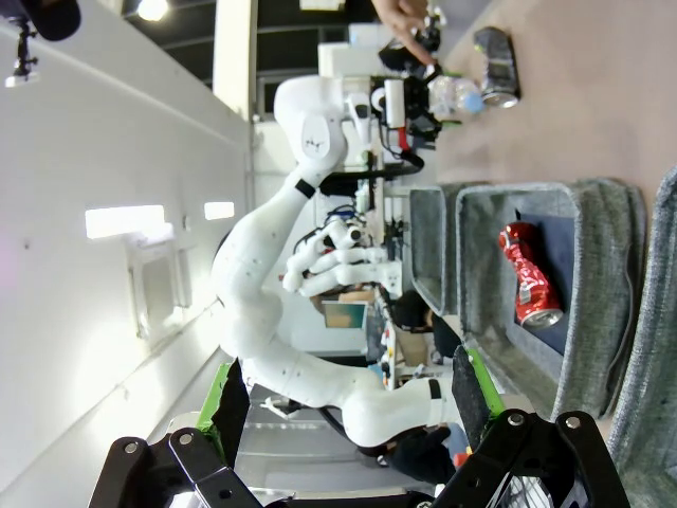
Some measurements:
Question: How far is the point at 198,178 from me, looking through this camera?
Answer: ~3.77 metres.

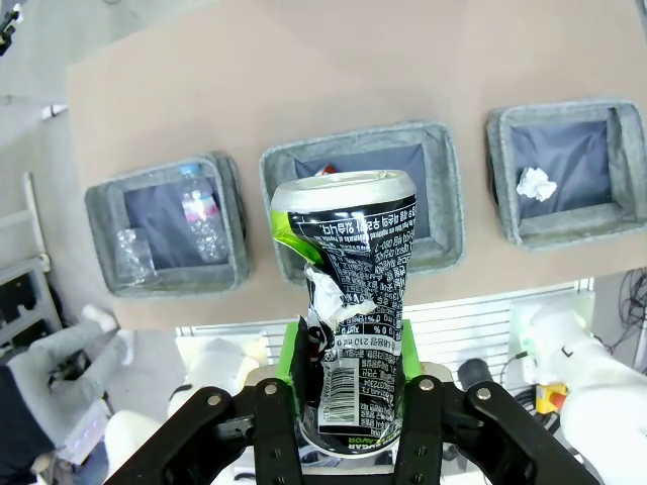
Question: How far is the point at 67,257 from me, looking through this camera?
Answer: ~1.69 metres.

